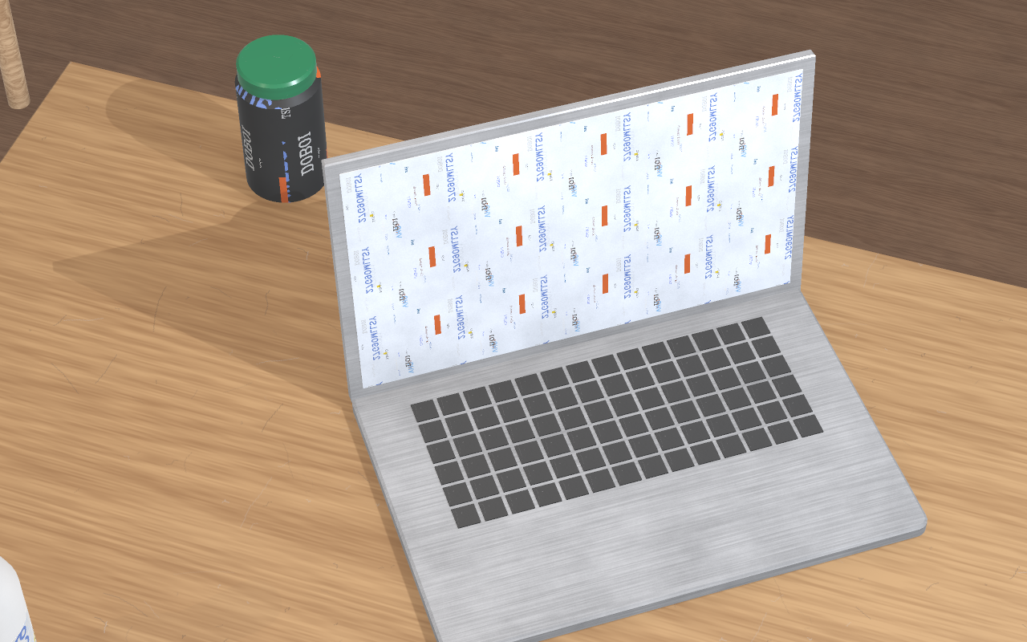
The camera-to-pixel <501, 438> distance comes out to one hundred fifty-five centimetres.
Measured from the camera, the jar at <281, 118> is one hundred sixty-four centimetres away.
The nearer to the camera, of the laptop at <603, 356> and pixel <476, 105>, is the laptop at <603, 356>.
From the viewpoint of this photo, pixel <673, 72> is two hundred ninety-six centimetres away.
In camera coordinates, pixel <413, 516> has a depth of one hundred fifty-one centimetres.
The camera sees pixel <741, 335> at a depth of one hundred sixty-one centimetres.
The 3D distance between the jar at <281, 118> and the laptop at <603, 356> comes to twenty-nine centimetres.
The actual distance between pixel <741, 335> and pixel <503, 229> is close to twenty-one centimetres.
